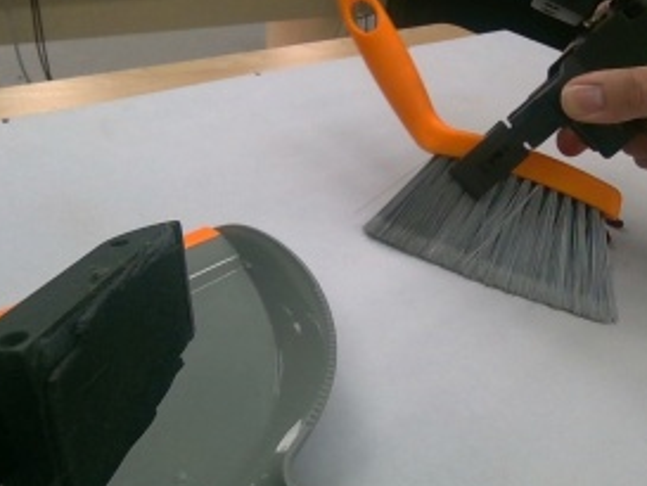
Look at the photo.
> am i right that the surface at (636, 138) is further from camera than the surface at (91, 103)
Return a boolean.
false
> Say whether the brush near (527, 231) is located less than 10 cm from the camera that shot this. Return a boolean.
false
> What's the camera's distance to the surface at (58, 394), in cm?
I'd estimate 6.2 cm.
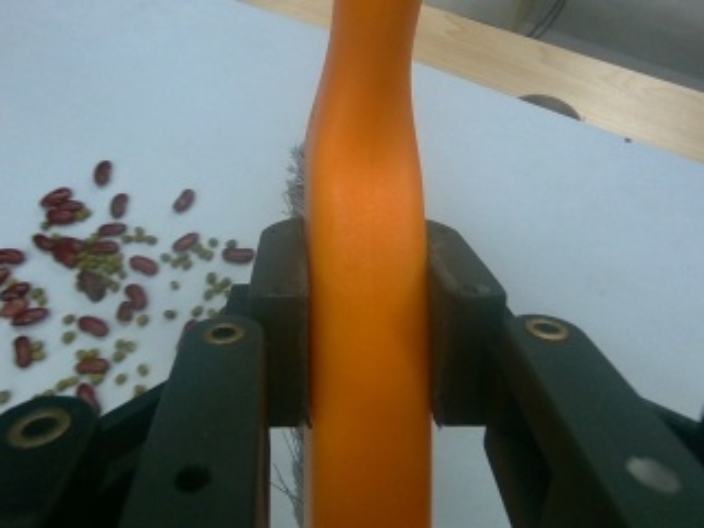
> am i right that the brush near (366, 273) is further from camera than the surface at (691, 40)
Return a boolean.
false
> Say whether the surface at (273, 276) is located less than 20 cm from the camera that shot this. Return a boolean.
true
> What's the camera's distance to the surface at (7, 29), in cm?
I'd estimate 33.1 cm.
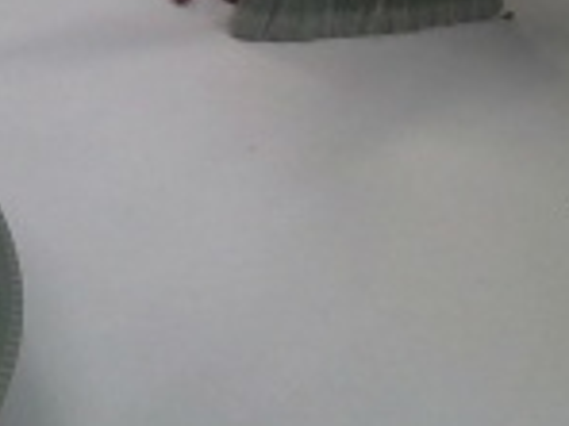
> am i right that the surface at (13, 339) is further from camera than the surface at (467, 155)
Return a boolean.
false
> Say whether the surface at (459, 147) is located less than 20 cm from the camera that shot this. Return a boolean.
false
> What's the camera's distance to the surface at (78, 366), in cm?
I'd estimate 21.3 cm.
